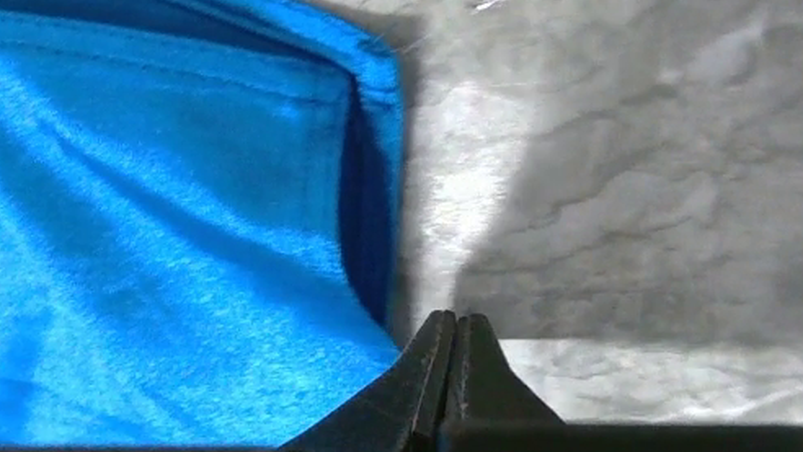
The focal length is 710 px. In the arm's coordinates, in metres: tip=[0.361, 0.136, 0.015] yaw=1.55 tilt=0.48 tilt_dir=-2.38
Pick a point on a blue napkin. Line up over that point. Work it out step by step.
Blue napkin: pixel (92, 128)
Going straight down, the gripper lands at: (467, 316)
Offset right in the image ≈ -0.073 m
Offset up in the image ≈ 0.039 m
Image right, in the arm's axes = (cos(yaw), sin(yaw)) = (cos(1.55), sin(1.55)) = (0.021, 1.000)
Image up, in the arm's axes = (-sin(yaw), cos(yaw)) = (-1.000, 0.021)
Move = offset right × image right + offset up × image up = -0.073 × (0.021, 1.000) + 0.039 × (-1.000, 0.021) = (-0.041, -0.072) m
Target = tip + move = (0.361, 0.136) + (-0.041, -0.072) = (0.320, 0.064) m
Length of the move = √((-0.041)² + (-0.072)²) = 0.083 m
Lined up before the move (within 0.02 m)? 0.083 ≥ 0.02, so no
